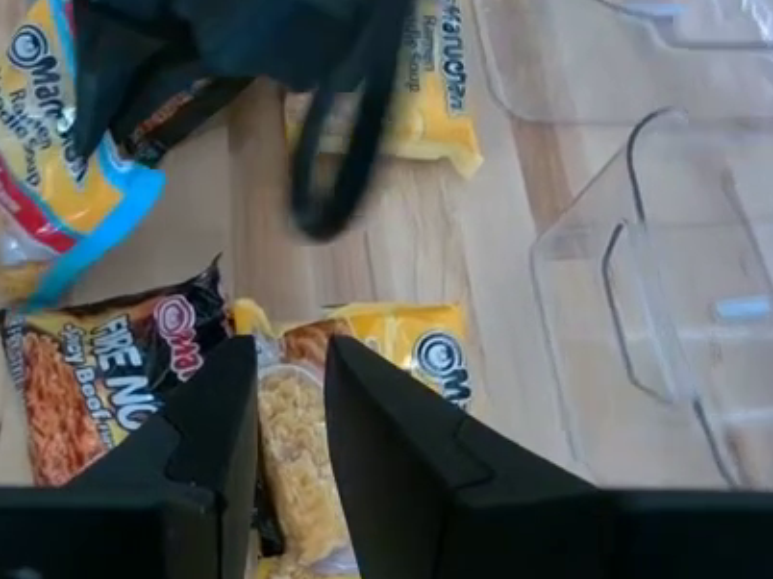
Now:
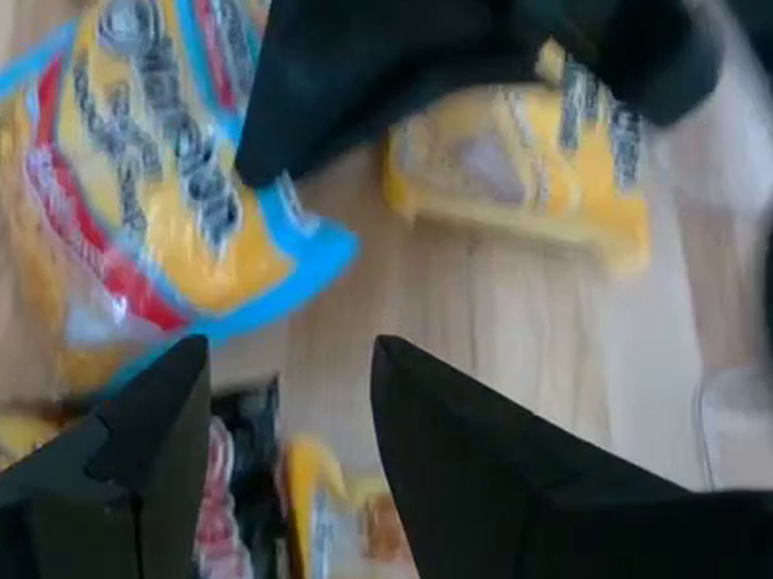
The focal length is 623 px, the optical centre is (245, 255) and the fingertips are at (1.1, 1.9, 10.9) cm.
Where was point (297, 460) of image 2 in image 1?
[237, 314]
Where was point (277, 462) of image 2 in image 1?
[225, 317]
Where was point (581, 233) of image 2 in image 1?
[431, 149]
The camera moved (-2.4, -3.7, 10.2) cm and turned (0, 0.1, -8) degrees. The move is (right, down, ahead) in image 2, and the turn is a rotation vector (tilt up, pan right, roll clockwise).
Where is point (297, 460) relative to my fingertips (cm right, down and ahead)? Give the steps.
Match in image 1: (237, 314)
Lens distortion: small
Without the rotation = (237, 314) rotated by (0, -0.1, 8) degrees = (228, 312)
Parallax in y = 312 − 460 = -148 px
Pixels from centre = 312 − 255 = 57 px
Depth = (focal length × move down − pixels from centre × move ahead) / parallax = (623 × (-3.7) − 57 × 10.2) / (-148) = (-2305.1 − 581.4) / (-148) = -2886.5 / (-148) = 19.5 cm
Right of the camera = (x − centre x) × depth / focal length = (297 − 245) × 19.5 / 623 = 1.6 cm
Down from the camera = (y − centre y) × depth / focal length = (460 − 255) × 19.5 / 623 = 6.4 cm
From the fingertips = (right, down, depth) − fingertips = (1.6, 6.4, 19.5) − (1.1, 1.9, 10.9) = (0.5, 4.5, 8.6) cm
Is that point where the fingertips would close? no
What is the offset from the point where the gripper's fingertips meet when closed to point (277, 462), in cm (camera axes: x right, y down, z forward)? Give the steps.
Match in image 1: (225, 317)
Lens distortion: small
Without the rotation = (225, 317) rotated by (0, -0.1, 8) degrees = (215, 314)
Parallax in y = 314 − 462 = -148 px
Pixels from centre = 314 − 255 = 59 px
Depth = (focal length × move down − pixels from centre × move ahead) / parallax = (623 × (-3.7) − 59 × 10.2) / (-148) = (-2305.1 − 601.8) / (-148) = -2906.9 / (-148) = 19.6 cm
Right of the camera = (x − centre x) × depth / focal length = (277 − 245) × 19.6 / 623 = 1.0 cm
Down from the camera = (y − centre y) × depth / focal length = (462 − 255) × 19.6 / 623 = 6.5 cm
From the fingertips = (right, down, depth) − fingertips = (1.0, 6.5, 19.6) − (1.1, 1.9, 10.9) = (-0.1, 4.6, 8.7) cm
Is that point where the fingertips would close? no
